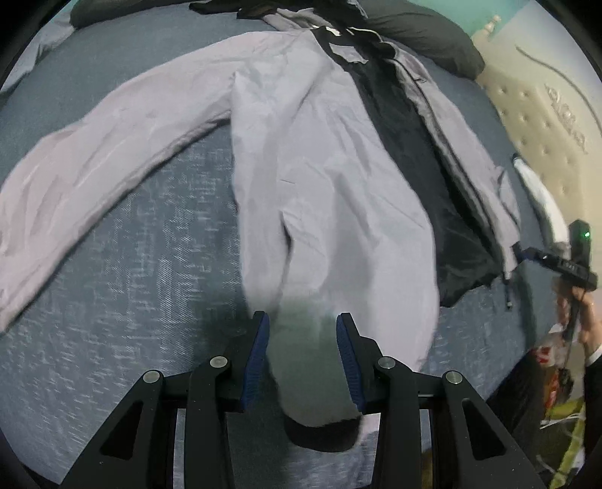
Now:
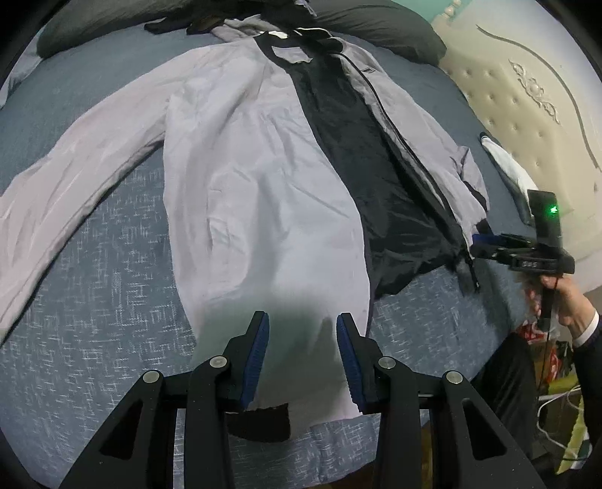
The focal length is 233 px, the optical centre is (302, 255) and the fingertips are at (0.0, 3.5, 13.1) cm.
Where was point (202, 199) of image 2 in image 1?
[276, 190]
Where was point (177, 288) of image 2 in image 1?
[243, 286]
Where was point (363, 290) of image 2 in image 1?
[433, 303]
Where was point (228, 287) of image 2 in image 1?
[304, 289]
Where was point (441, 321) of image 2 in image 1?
[476, 336]
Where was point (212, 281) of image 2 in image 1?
[288, 282]
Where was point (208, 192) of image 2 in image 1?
[281, 184]
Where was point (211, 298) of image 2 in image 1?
[285, 300]
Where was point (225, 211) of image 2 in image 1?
[300, 207]
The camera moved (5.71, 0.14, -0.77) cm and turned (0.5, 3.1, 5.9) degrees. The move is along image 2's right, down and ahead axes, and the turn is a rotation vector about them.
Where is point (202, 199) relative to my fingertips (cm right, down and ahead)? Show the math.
Same point in image 1: (276, 190)
Lens distortion: too large to triangulate
Depth by eye: about 20.9 cm
Right of the camera: about -9.8 cm
Down from the camera: about -5.5 cm
Offset = (right, down, depth) - fingertips = (-9.8, -5.5, 20.9) - (0.0, 3.5, 13.1) = (-9.8, -9.0, 7.8) cm
Would the fingertips close on that exact spot? no
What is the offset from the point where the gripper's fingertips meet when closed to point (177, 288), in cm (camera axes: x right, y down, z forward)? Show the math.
Same point in image 1: (243, 286)
Lens distortion: too large to triangulate
Depth by eye: about 18.0 cm
Right of the camera: about -10.9 cm
Down from the camera: about 2.9 cm
Offset = (right, down, depth) - fingertips = (-10.9, 2.9, 18.0) - (0.0, 3.5, 13.1) = (-10.9, -0.6, 4.9) cm
Would the fingertips close on that exact spot? no
